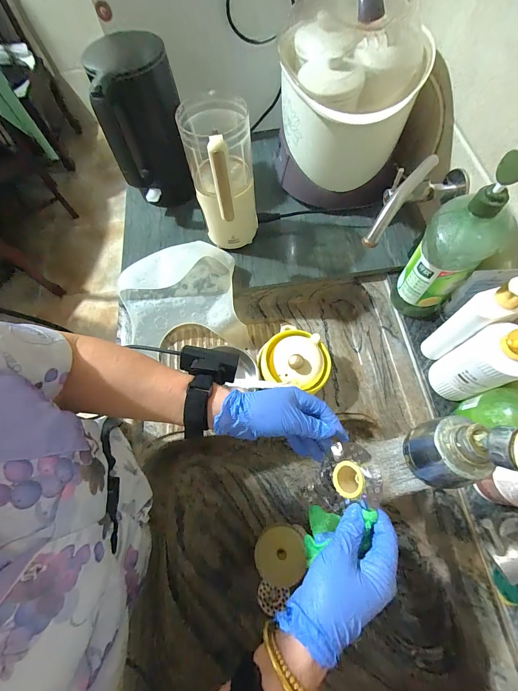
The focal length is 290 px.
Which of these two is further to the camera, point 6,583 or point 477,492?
point 477,492

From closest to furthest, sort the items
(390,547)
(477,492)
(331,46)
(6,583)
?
(6,583) < (390,547) < (477,492) < (331,46)

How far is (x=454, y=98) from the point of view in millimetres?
499

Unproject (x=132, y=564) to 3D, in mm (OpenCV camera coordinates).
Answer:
(-141, 244, 328)

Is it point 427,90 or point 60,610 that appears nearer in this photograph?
point 60,610

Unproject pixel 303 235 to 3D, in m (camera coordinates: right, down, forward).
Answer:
(0.098, -0.244, 0.654)

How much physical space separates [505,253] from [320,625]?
530 mm

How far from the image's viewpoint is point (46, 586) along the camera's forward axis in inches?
7.25

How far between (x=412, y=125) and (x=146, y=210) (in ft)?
1.865

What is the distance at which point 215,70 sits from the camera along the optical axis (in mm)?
753

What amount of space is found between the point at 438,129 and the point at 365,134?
129 millimetres

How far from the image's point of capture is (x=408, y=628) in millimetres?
529

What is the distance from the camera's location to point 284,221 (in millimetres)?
639

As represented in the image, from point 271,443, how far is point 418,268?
438 millimetres

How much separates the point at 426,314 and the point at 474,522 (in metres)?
0.339

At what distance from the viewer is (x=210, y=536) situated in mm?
622

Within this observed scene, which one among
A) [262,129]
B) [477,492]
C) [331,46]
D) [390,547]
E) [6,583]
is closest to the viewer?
[6,583]

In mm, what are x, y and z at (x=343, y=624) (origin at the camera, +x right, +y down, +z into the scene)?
(65, 215, 226)

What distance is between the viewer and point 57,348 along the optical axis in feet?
0.942

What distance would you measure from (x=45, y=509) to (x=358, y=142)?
69.3cm

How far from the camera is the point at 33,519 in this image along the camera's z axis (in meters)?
0.189

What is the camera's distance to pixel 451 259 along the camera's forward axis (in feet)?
1.376

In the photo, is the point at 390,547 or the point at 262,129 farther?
the point at 262,129
